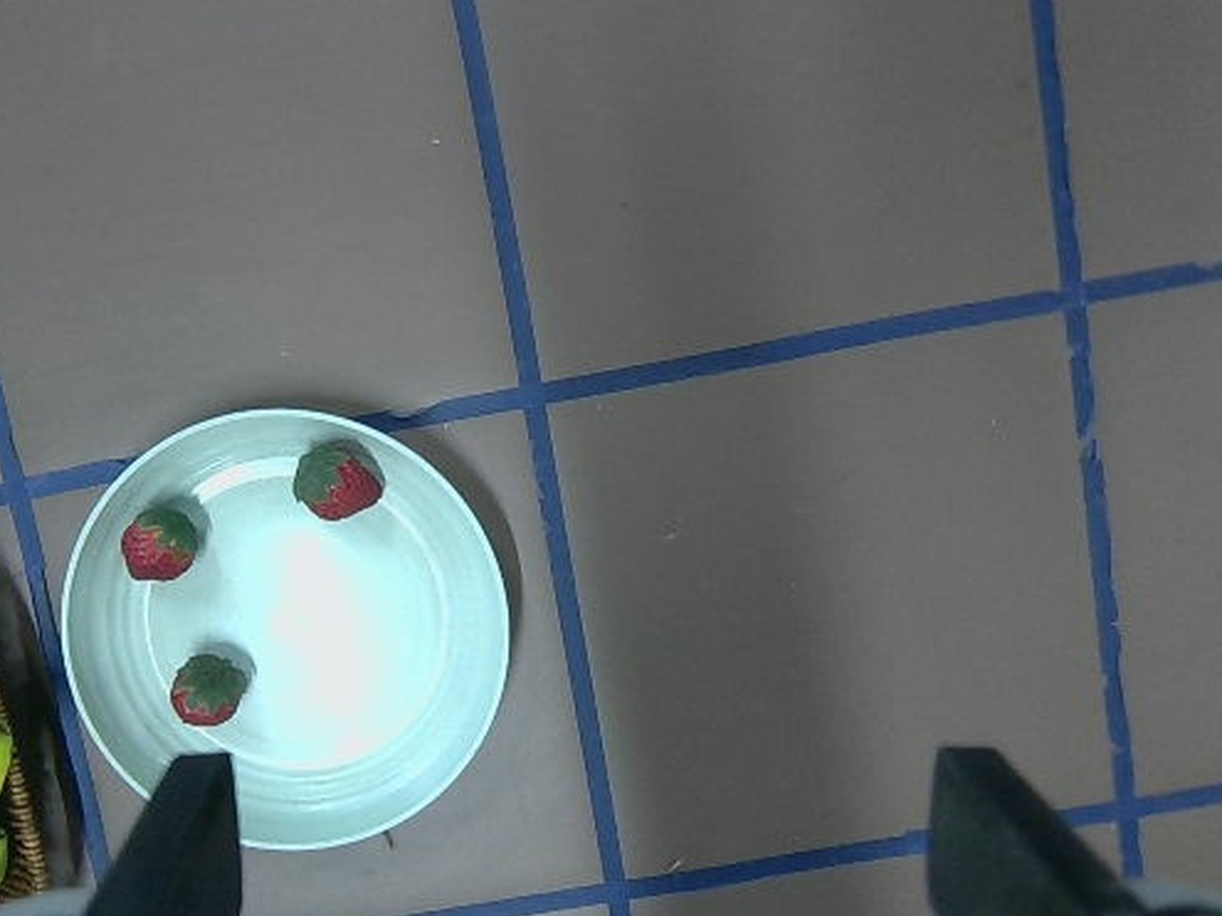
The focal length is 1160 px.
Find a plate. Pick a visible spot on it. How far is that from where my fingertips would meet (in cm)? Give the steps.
Where the fingertips would meet: at (582, 774), depth ≈ 15.9 cm
Plate: at (369, 660), depth ≈ 52.6 cm
Forward = object depth - fingertip depth = 52.6 - 15.9 = 36.7 cm
Right of the fingertips ≈ -7.1 cm
Down from the fingertips ≈ 3.7 cm
Straight-line distance = sqrt(forward^2 + right^2 + down^2) = sqrt(36.7^2 + (-7.1)^2 + 3.7^2) = 37.6 cm
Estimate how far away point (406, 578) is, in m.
0.520
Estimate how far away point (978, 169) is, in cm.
49.3
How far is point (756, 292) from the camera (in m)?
0.503
